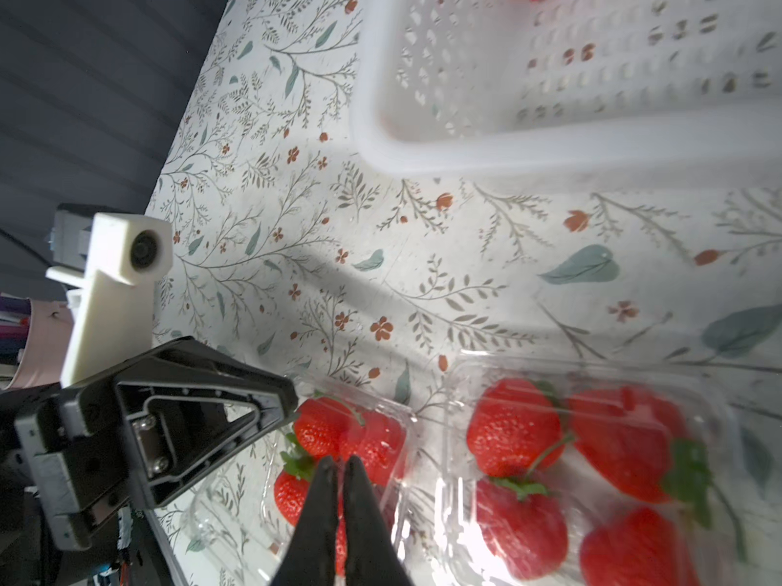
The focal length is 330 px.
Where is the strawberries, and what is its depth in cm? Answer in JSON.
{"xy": [513, 427], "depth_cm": 14.6}
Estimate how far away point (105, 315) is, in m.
0.16
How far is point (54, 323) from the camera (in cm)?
35.1
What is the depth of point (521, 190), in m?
0.20
